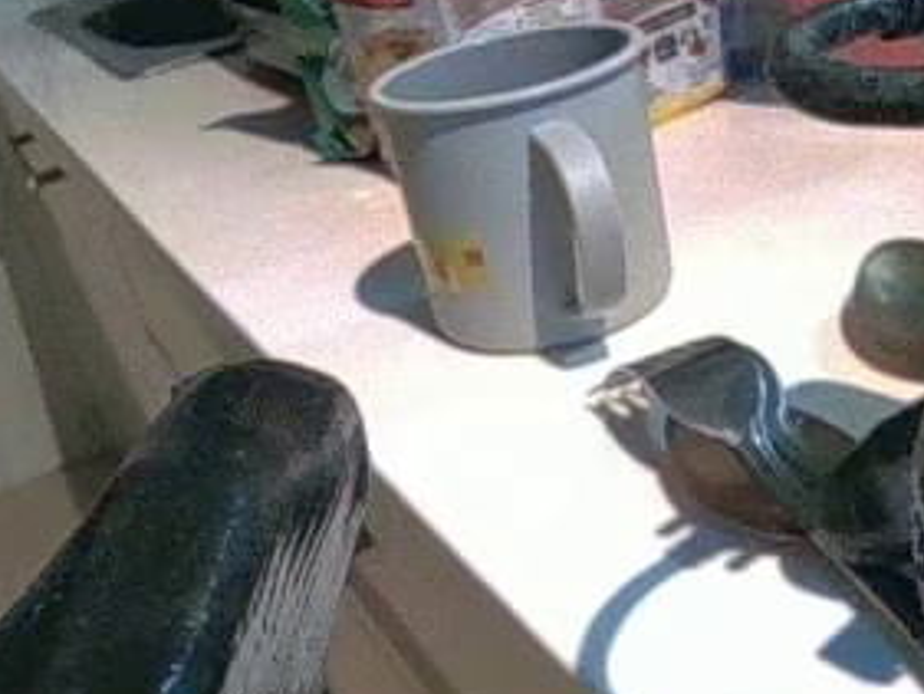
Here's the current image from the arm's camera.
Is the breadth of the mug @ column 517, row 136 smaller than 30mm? no
